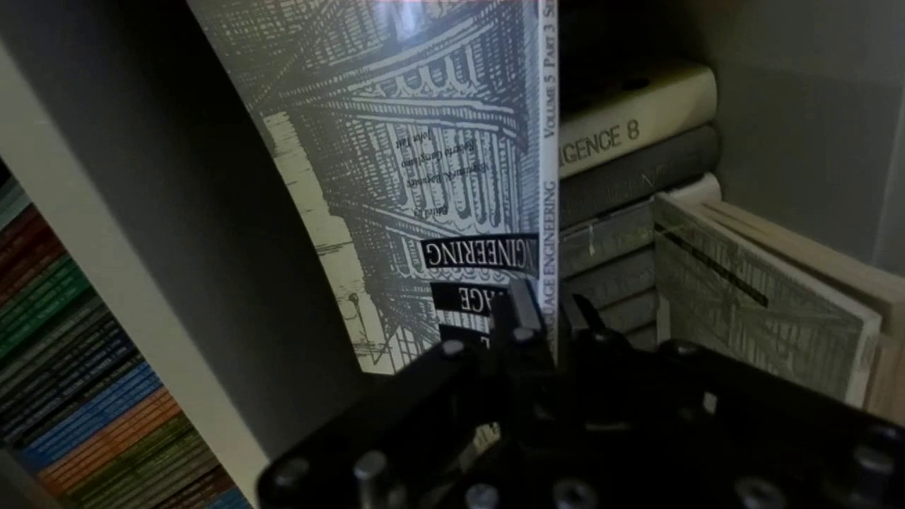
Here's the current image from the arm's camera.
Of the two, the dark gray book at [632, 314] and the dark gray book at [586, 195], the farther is the dark gray book at [632, 314].
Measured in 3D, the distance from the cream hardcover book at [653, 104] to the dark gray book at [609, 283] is 144 millimetres.
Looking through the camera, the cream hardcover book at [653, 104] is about 351 millimetres away.
